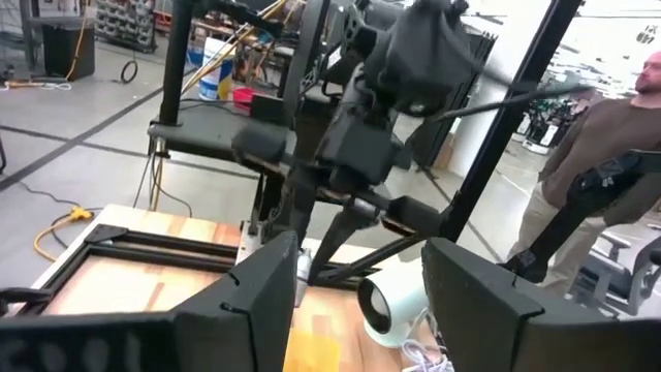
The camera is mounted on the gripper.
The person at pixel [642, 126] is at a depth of 150.6 cm.
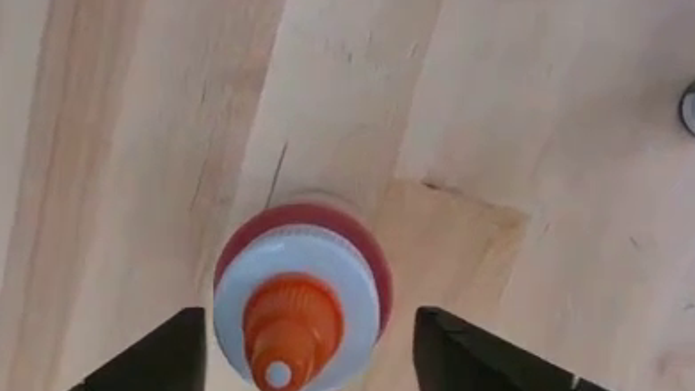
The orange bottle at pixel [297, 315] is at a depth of 8.1 cm.
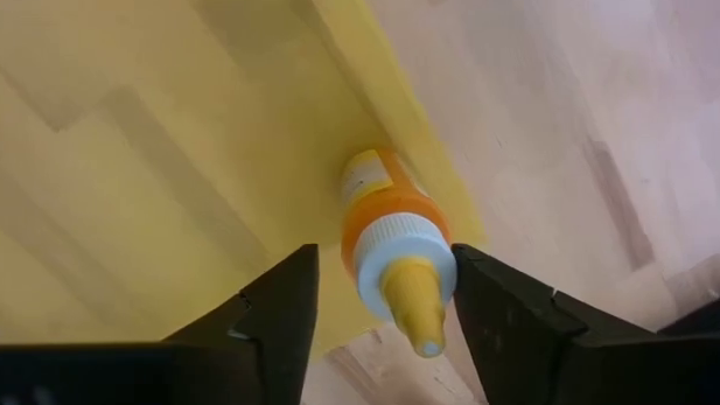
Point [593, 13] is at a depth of 17.3 cm.
